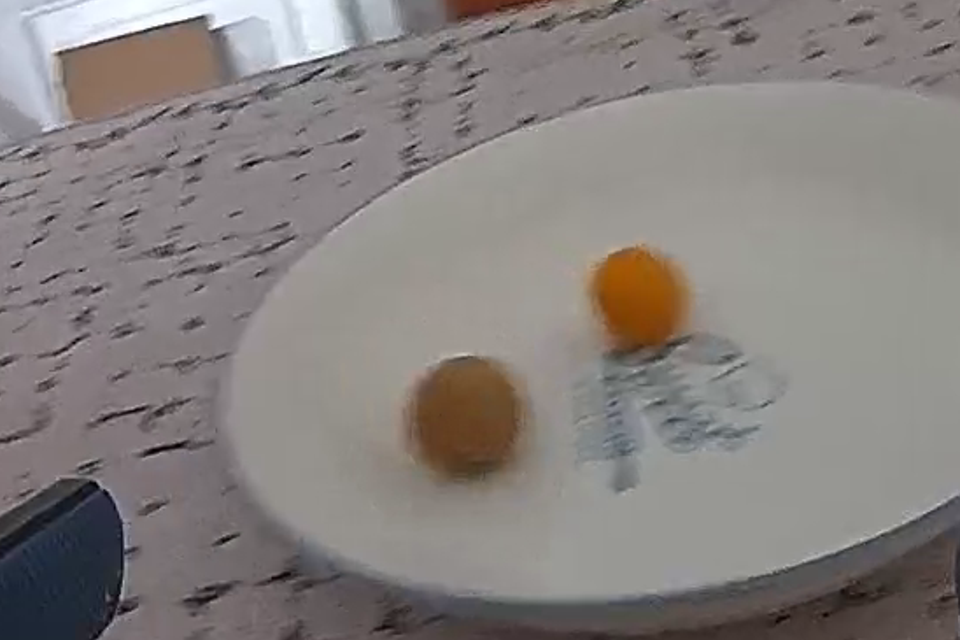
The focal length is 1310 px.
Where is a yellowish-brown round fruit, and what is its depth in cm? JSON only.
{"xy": [461, 412], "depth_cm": 28.4}
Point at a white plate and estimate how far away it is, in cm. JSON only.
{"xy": [910, 284], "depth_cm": 31.5}
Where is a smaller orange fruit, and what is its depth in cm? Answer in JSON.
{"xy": [636, 284], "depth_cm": 32.1}
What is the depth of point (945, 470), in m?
0.245
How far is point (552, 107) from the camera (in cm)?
48.5
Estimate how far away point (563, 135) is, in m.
0.382
